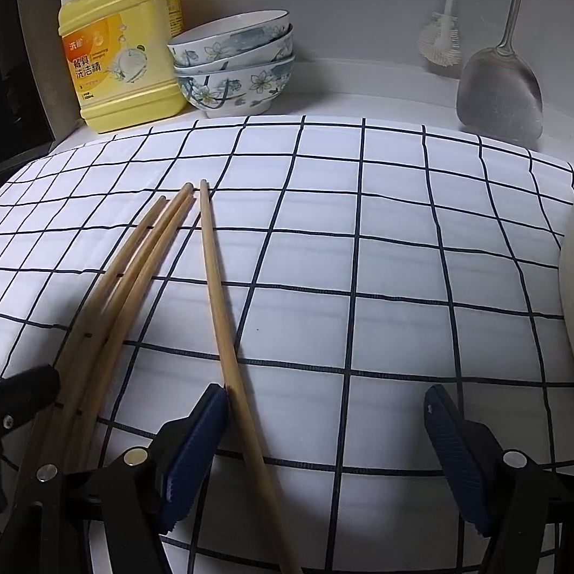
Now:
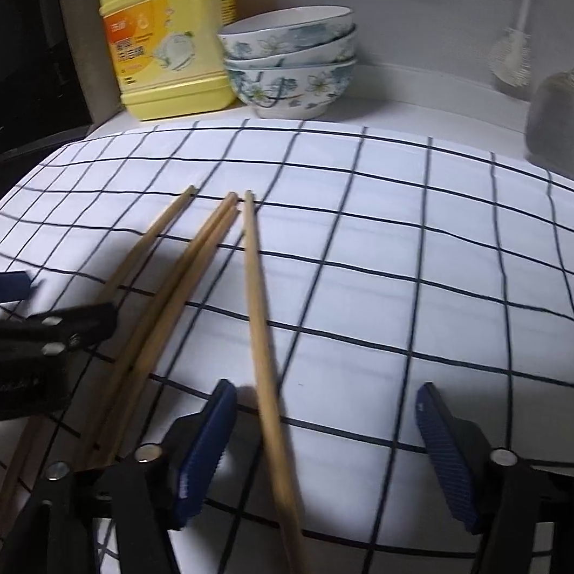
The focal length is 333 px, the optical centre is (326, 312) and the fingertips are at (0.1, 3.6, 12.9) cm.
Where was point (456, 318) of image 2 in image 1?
[395, 263]
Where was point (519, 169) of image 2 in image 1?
[450, 137]
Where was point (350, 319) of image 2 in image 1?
[298, 272]
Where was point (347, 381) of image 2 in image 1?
[299, 322]
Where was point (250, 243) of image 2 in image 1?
[206, 222]
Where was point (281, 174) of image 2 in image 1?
[230, 164]
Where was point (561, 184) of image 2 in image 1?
[492, 146]
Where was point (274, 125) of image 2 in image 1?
[222, 123]
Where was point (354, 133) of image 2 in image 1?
[294, 122]
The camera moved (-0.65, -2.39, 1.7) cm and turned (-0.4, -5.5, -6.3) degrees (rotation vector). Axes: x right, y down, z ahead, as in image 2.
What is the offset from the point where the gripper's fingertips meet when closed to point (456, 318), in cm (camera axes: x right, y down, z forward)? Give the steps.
In image 1: (395, 263)
Lens distortion: small
Without the rotation = (395, 263) rotated by (0.4, 5.5, 6.3) degrees = (434, 269)
Shift in y = 269 - 318 = -49 px
Pixels from centre = 269 - 312 = -43 px
Depth = (focal length * move down - pixels from centre * move ahead) / shift = (333 * (-2.39) - (-43) * 1.7) / (-49) = (-795.87 - (-73.1)) / (-49) = -722.77 / (-49) = 14.8 cm
Right of the camera ≈ 6.1 cm
Down from the camera ≈ 0.2 cm
Offset = (right, down, depth) - fingertips = (6.1, 0.2, 14.8) - (0.1, 3.6, 12.9) = (6.0, -3.4, 1.9) cm
If I closed now, would that point be between the fingertips? no
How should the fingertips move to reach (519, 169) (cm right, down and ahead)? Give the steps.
In image 1: (450, 137)
Lens distortion: noticeable, but triangulation still works here
Without the rotation = (450, 137) rotated by (0.4, 5.5, 6.3) degrees = (508, 143)
Shift in y = 143 - 169 = -26 px
Pixels from centre = 143 - 312 = -169 px
Depth = (focal length * move down - pixels from centre * move ahead) / shift = (333 * (-2.39) - (-169) * 1.7) / (-26) = (-795.87 - (-287.3)) / (-26) = -508.57 / (-26) = 19.6 cm
Right of the camera ≈ 14.1 cm
Down from the camera ≈ -10.5 cm
Offset = (right, down, depth) - fingertips = (14.1, -10.5, 19.6) - (0.1, 3.6, 12.9) = (14.0, -14.1, 6.7) cm
If I closed now, would that point be between the fingertips? no
